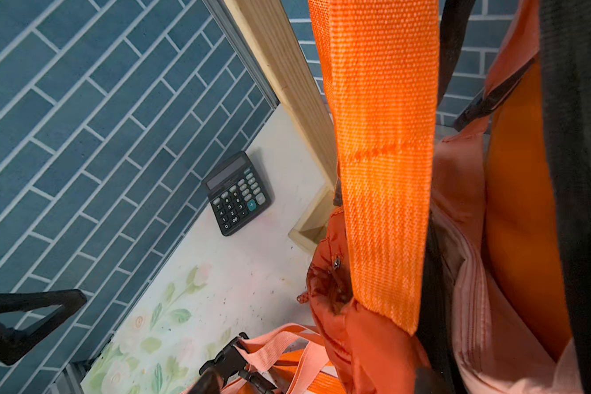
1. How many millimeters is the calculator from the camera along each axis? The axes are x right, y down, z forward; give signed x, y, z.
[-141, -26, 606]
